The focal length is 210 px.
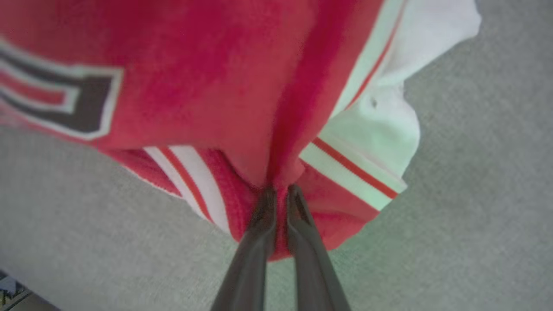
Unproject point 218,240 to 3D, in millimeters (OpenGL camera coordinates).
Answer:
(-34, -51, -126)

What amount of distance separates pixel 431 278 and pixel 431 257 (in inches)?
0.63

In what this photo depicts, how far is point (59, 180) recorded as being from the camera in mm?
117

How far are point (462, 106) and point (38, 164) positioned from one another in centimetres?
24.4

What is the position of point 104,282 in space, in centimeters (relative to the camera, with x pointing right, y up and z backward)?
(-11.1, -8.3, -13.4)

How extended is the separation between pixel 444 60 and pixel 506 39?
4.5cm

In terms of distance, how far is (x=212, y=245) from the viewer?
12.7 centimetres

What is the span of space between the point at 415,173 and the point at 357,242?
5.3 cm

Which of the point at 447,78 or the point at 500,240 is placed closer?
the point at 447,78

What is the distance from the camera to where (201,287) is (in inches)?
5.26

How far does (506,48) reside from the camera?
118 mm

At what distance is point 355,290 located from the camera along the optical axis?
136 millimetres

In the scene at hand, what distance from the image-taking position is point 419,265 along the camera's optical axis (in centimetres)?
13.5

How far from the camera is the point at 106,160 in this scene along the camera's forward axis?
0.114 metres

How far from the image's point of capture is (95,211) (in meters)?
0.121

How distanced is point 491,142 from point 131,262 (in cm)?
23.2

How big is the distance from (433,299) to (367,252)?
64mm

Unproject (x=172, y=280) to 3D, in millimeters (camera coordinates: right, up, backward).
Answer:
(-65, -79, -132)

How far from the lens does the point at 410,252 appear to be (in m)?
0.132
